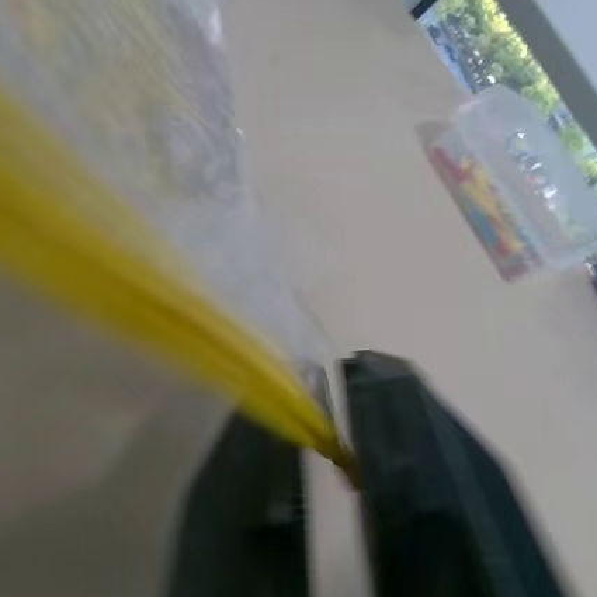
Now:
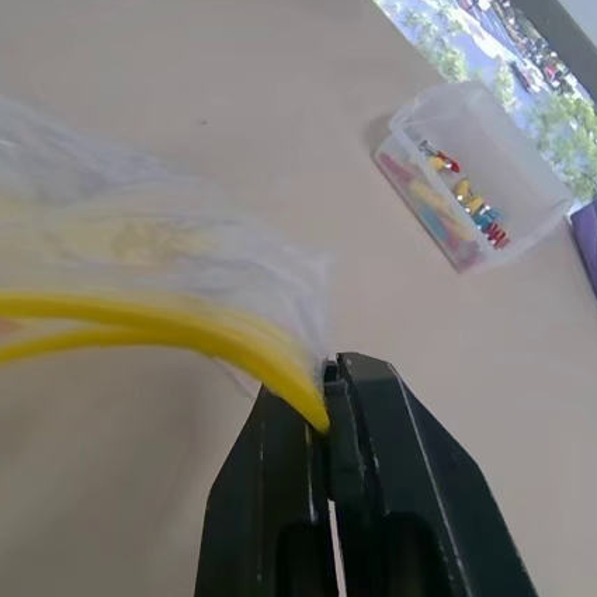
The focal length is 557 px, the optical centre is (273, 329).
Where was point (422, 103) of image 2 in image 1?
[475, 112]
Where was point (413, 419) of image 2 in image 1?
on the gripper
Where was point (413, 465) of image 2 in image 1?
on the gripper
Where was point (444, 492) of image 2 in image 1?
on the gripper
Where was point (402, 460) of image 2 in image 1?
on the gripper
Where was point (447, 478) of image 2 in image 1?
on the gripper
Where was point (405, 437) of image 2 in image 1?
on the gripper
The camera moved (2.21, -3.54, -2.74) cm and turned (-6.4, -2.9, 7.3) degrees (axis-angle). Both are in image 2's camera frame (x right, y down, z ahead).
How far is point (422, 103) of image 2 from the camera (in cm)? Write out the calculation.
Match in image 1: (475, 112)
Lens distortion: small
Corrected for the turn = (475, 112) rotated by (6.4, 2.9, -7.3) degrees = (484, 3)
Disparity in y = 3 - 103 = -100 px
Pixels from centre = 3 - 329 = -326 px
Depth = (focal length × move down - pixels from centre × move ahead) / disparity = (557 × (-3.54) - (-326) × (-2.74)) / (-100) = (-1971.78 - 893.24) / (-100) = -2865.02 / (-100) = 28.7 cm
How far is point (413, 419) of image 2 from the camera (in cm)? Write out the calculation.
Match in image 1: it moves with the camera, so can't triangulate
Estimated depth ≈ 7.2 cm
